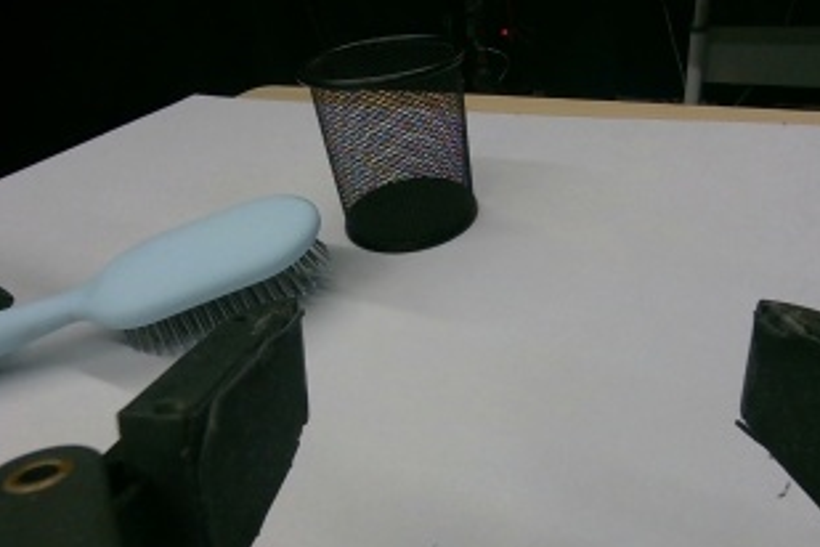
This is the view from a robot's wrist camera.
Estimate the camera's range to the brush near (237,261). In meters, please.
It's roughly 0.265 m from the lens.
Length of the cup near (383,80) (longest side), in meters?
My estimate is 0.125 m.
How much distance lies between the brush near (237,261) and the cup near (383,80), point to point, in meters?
It comes to 0.108 m.
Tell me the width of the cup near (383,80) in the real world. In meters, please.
It's about 0.074 m across.
